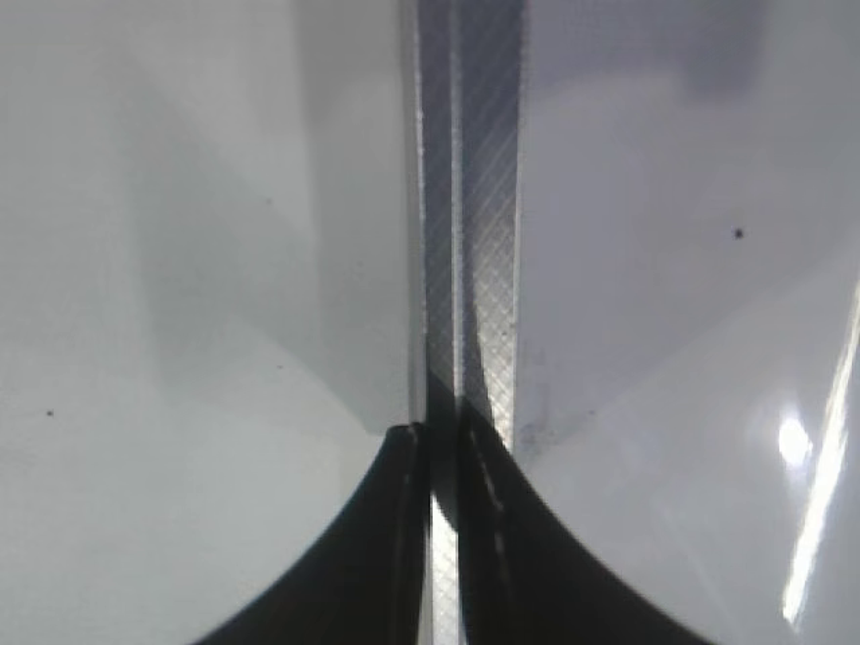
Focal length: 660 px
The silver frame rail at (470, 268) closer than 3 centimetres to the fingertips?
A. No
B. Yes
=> A.
